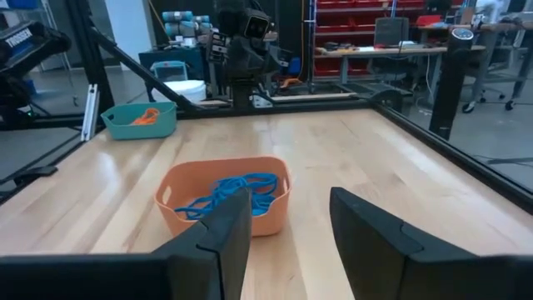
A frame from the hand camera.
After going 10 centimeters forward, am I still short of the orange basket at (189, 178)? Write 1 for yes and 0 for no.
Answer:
1
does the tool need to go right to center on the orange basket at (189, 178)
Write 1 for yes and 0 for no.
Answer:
0
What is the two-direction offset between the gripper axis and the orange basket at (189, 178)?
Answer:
left by 11.7 centimeters / down by 10.6 centimeters
